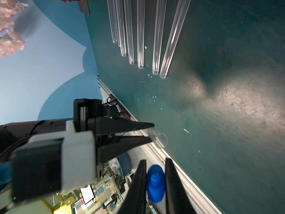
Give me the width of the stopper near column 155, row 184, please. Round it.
1cm
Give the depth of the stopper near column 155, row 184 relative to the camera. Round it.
8cm
